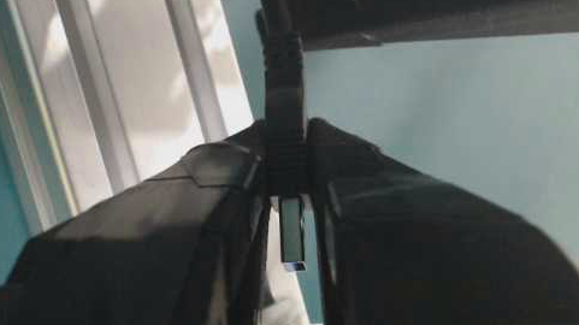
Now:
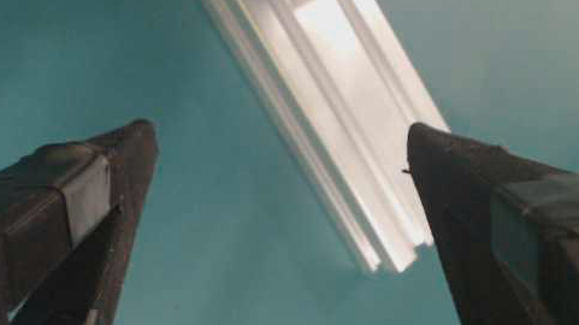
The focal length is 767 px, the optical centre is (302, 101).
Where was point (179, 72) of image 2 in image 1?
out of view
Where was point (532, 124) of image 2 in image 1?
out of view
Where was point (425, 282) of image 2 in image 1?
out of view
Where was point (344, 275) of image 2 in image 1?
out of view
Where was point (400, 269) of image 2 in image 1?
out of view
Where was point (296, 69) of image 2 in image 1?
out of view
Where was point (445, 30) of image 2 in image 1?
out of view
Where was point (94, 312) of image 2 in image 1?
on the gripper
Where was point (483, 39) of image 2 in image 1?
out of view
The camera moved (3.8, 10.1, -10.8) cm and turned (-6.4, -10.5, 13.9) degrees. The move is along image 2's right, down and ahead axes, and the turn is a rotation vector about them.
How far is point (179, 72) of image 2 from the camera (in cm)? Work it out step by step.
Match in image 1: out of view, so can't triangulate
Depth by eye ≈ 31.3 cm
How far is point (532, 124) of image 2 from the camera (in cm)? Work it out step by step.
Match in image 1: out of view, so can't triangulate
Depth by eye ≈ 40.5 cm
